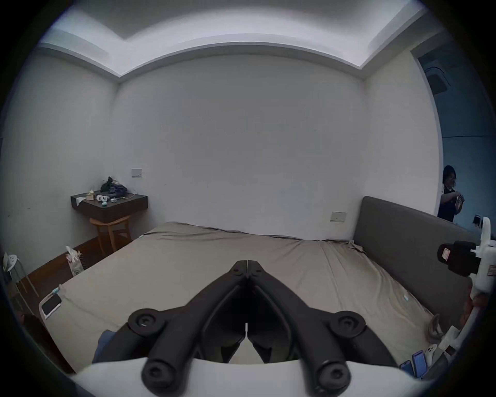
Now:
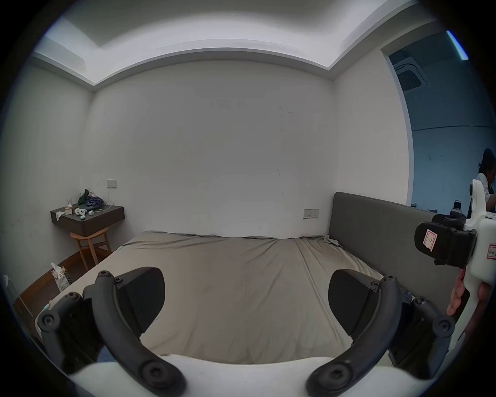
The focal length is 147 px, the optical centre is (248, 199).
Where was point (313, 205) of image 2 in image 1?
[340, 208]
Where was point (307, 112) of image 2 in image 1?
[339, 111]
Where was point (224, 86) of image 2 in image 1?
[255, 81]
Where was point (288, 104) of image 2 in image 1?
[320, 102]
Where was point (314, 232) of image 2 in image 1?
[340, 236]
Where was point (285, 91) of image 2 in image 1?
[317, 89]
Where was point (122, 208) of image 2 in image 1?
[145, 197]
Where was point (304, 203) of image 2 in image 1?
[332, 205]
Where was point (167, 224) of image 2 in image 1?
[191, 217]
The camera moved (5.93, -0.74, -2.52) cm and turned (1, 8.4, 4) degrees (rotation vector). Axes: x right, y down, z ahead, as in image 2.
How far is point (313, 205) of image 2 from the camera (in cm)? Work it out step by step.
Match in image 1: (340, 208)
Lens distortion: too large to triangulate
Estimated depth ≈ 141.1 cm
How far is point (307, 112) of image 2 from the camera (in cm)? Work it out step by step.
Match in image 1: (339, 111)
Lens distortion: too large to triangulate
Estimated depth ≈ 125.3 cm
